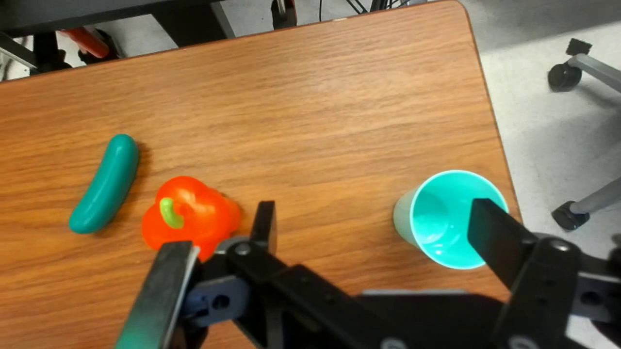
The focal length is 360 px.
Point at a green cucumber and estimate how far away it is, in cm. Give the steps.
Position in the image: (104, 187)
Edge pixels: (84, 233), (133, 139)
Size in pixels = √((133 − 84)² + (233 − 139)²) = 106 px
Actual size ≈ 6.9 cm
Depth = focal length × actual size / size in pixels = 360 × 6.9 / 106 = 23.4 cm
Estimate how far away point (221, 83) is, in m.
0.260
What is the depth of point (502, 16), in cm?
102.0
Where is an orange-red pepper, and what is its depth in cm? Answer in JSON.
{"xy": [192, 216], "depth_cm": 19.4}
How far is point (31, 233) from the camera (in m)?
0.254
